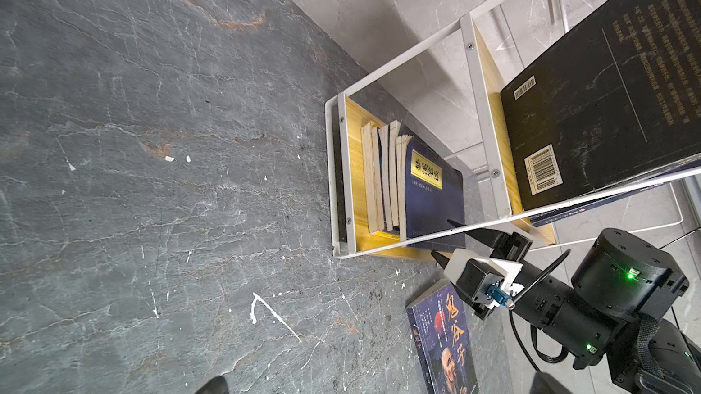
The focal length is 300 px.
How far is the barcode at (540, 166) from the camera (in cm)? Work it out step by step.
Physical span ~ 3.7 cm
Opposite edges: (536, 151), (547, 188)
Span in pixels = sqrt((547 - 536)**2 + (188 - 151)**2) = 39 px
Distance = focal length * physical span / span in pixels = 300 * 3.7 / 39 = 28.5 cm
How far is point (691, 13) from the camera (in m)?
0.22
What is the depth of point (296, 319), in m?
0.31
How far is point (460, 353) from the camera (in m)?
0.55
